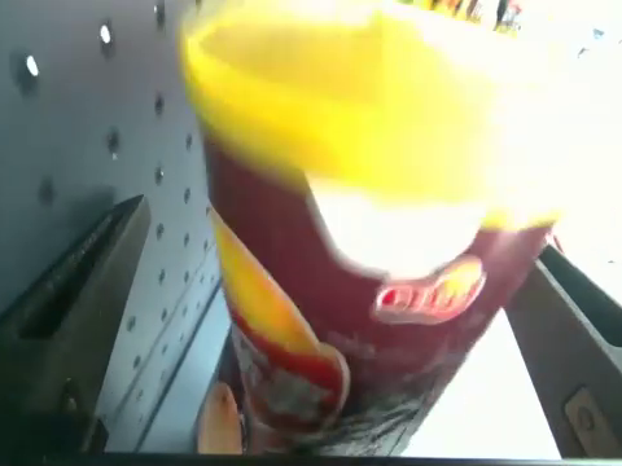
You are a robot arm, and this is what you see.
<question>Find the real distance, not the image one, between the spot at pixel (507,421) and the spot at pixel (105,21). (in millimeters)</question>
<answer>Approximately 307 mm.</answer>
<question>Is the spot at pixel (105,21) or is the spot at pixel (138,192) the farther one from the camera?</question>
<answer>The spot at pixel (138,192) is more distant.</answer>
<question>What depth does the camera see the spot at pixel (156,152) at (millimeters)?</question>
<answer>Roughly 141 mm.</answer>
<question>Need the farther of the spot at pixel (125,201) and the spot at pixel (507,421) from the camera.</question>
<answer>I think the spot at pixel (507,421).</answer>
